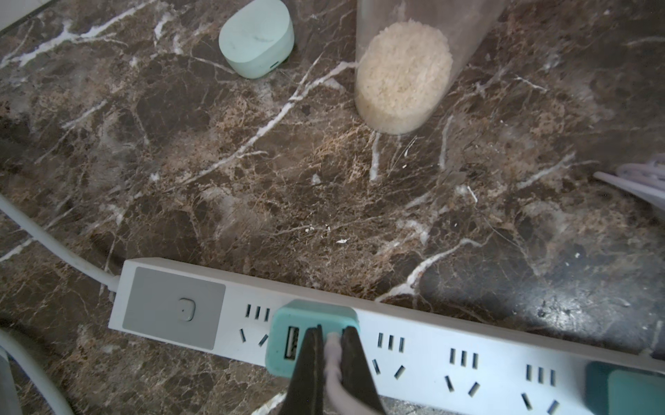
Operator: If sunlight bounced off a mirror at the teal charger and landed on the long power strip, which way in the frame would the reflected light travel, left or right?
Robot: right
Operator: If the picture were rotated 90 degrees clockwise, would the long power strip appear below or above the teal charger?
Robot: below
